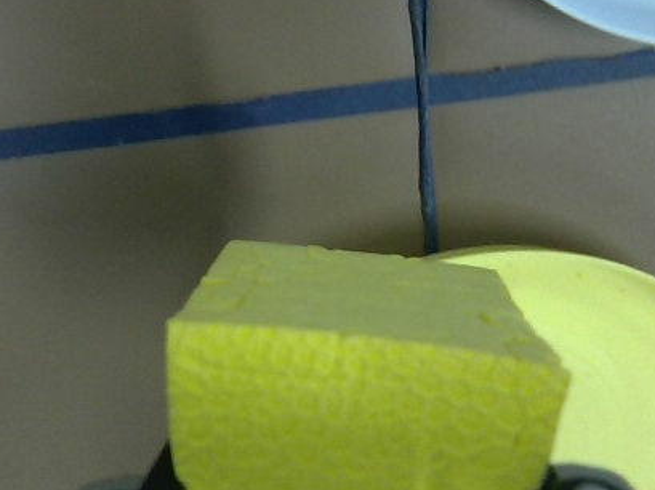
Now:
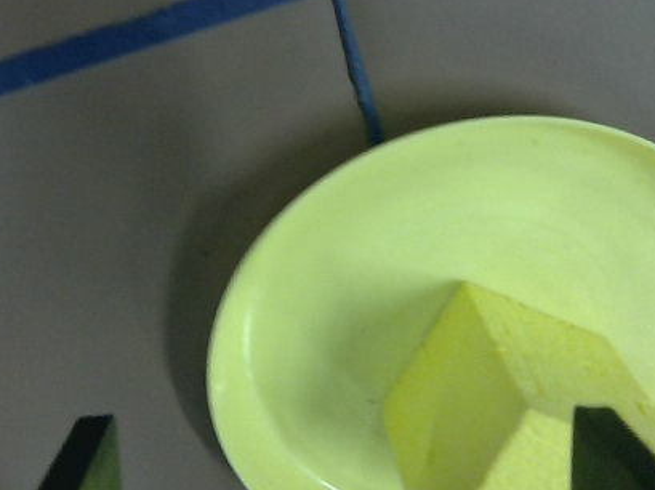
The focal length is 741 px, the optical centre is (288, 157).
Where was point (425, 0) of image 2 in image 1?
[503, 133]
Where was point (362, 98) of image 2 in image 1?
[426, 208]
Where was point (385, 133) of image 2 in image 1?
[439, 243]
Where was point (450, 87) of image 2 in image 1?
[511, 213]
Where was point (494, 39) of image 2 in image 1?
[559, 178]
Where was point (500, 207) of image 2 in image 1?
[536, 330]
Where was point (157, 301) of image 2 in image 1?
hidden
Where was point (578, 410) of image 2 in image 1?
on the gripper
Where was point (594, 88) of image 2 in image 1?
[642, 237]
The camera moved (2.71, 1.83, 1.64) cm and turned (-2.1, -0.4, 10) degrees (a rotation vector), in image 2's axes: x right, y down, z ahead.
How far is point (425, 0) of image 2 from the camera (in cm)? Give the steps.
Match in image 1: (503, 133)
Lens distortion: small
With the camera's turn undone = (503, 133) rotated by (2.1, 0.4, -10) degrees = (499, 68)
Shift in x = 499 - 425 = 74 px
Pixels from centre = 499 - 288 = 211 px
Depth = (focal length * move right - pixels from centre * move ahead) / shift = (741 * 2.71 - 211 * 1.64) / 74 = (2008.11 - 346.04) / 74 = 1662.07 / 74 = 22.5 cm
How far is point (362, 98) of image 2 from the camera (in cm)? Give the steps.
Match in image 1: (426, 208)
Lens distortion: small
With the camera's turn undone = (426, 208) rotated by (2.1, 0.4, -10) degrees = (436, 156)
Shift in x = 436 - 362 = 74 px
Pixels from centre = 436 - 288 = 148 px
Depth = (focal length * move right - pixels from centre * move ahead) / shift = (741 * 2.71 - 148 * 1.64) / 74 = (2008.11 - 242.72) / 74 = 1765.39 / 74 = 23.9 cm
